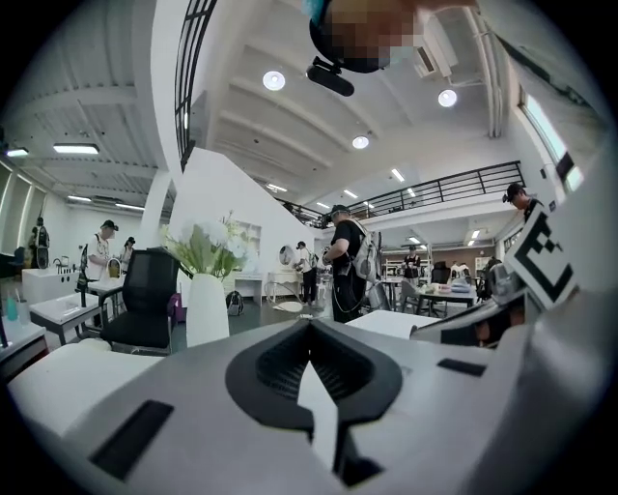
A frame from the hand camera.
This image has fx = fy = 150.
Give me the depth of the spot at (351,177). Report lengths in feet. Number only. 22.2
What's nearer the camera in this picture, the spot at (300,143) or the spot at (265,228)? spot at (265,228)
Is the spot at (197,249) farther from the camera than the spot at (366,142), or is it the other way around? spot at (366,142)
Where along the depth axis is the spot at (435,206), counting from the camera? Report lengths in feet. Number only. 11.3
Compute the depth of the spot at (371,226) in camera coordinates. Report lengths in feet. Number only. 17.8
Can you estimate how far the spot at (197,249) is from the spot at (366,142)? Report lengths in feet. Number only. 18.5
